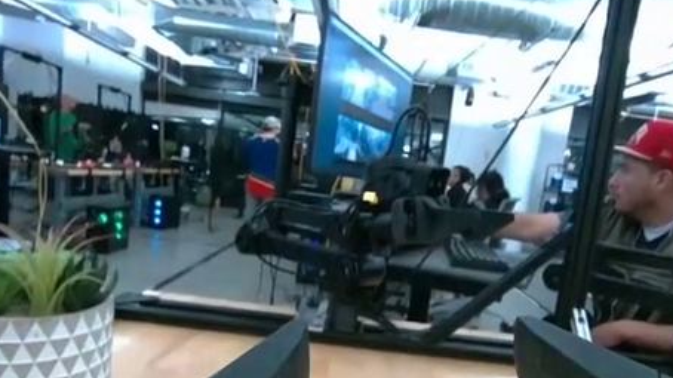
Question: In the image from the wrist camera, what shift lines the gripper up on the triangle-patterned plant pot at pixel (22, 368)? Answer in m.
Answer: 0.285 metres left; 0.164 metres down

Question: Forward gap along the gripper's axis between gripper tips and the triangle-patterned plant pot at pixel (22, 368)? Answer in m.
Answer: 0.229 metres

